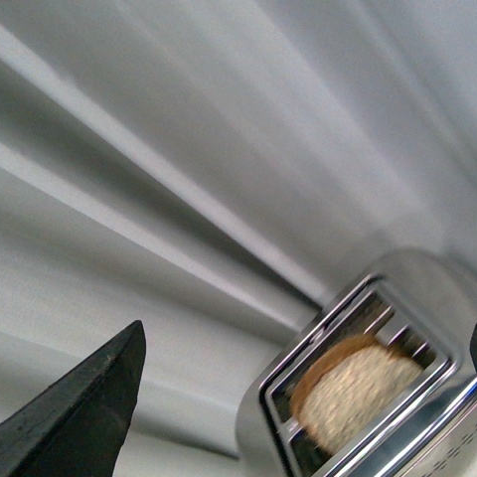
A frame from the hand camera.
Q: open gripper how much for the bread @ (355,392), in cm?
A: 6cm
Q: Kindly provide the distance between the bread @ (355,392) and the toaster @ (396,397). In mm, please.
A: 31mm
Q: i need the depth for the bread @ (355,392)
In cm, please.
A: 30cm
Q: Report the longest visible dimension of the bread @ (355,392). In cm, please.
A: 10cm
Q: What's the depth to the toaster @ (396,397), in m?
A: 0.29m
